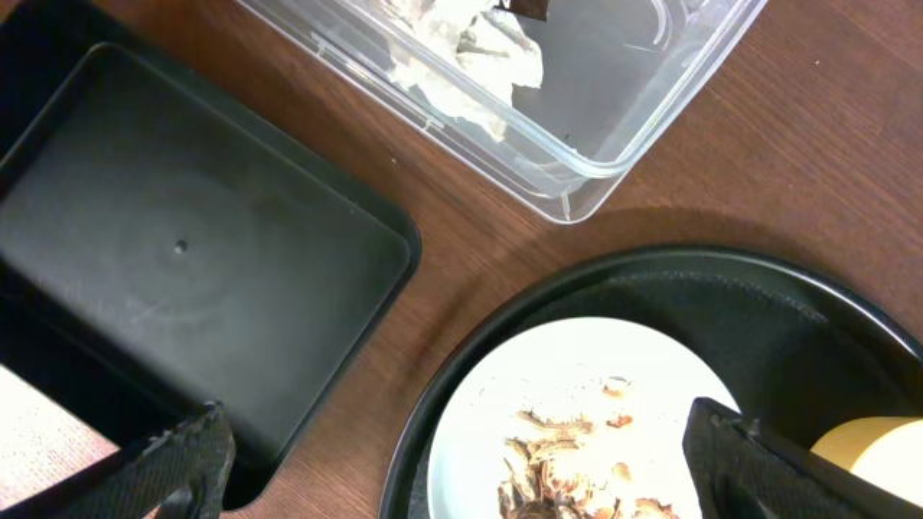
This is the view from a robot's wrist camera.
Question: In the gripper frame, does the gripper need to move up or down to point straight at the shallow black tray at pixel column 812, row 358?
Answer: down

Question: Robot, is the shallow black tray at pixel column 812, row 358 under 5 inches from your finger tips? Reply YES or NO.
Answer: NO

